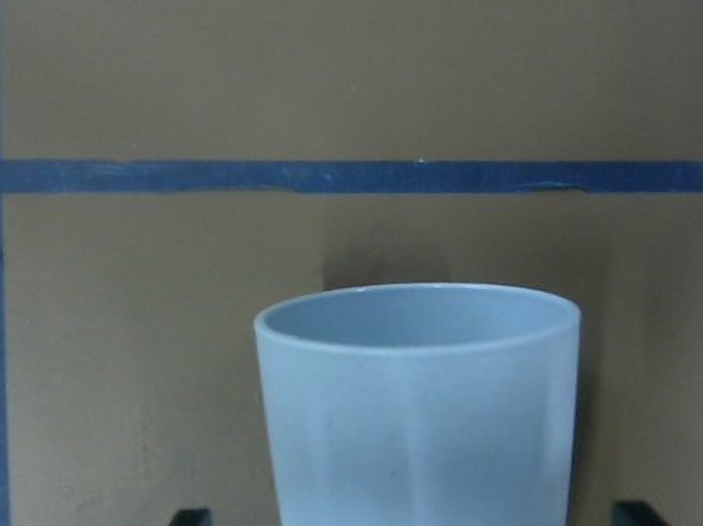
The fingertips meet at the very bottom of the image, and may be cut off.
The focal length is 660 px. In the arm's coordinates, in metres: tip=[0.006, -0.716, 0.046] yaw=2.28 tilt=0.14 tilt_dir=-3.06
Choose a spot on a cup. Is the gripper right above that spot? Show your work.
Cup: pixel (419, 401)
Spot straight below the gripper: (407, 519)
Error right in the picture: about 0.000 m
Error up in the picture: about 0.033 m
Picture right, in the arm's axes = (cos(yaw), sin(yaw)) = (cos(2.28), sin(2.28)) = (-0.651, 0.759)
Picture up, in the arm's axes = (-sin(yaw), cos(yaw)) = (-0.759, -0.651)
Move = error right * picture right + error up * picture up = 0.000 * (-0.651, 0.759) + 0.033 * (-0.759, -0.651) = (-0.025, -0.021) m
New position = tip + move = (0.006, -0.716) + (-0.025, -0.021) = (-0.019, -0.737) m
Distance to move = sqrt((-0.025)^2 + (-0.021)^2) = 0.033 m
Lined up (within 0.02 m)? 0.033 >= 0.02, so no
